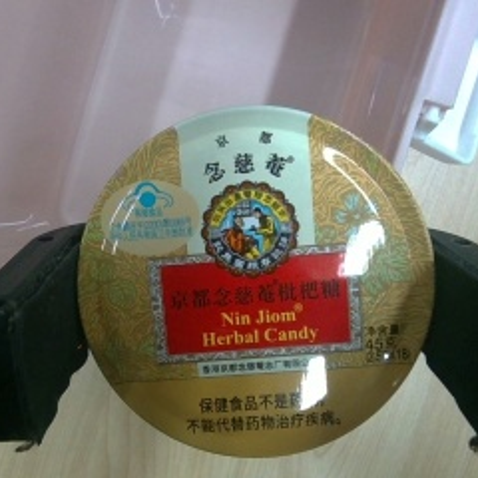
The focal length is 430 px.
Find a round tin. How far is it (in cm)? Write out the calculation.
Location: (255, 269)
Edges: (80, 280), (433, 280)
Apparent span = 433 − 80 = 353 px
True span ≈ 6.8 cm
Depth = focal length × true span ÷ apparent span = 430 × 6.8 ÷ 353 = 8.3 cm
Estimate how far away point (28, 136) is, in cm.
20.7
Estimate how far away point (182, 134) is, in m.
0.082
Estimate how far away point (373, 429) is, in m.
0.248
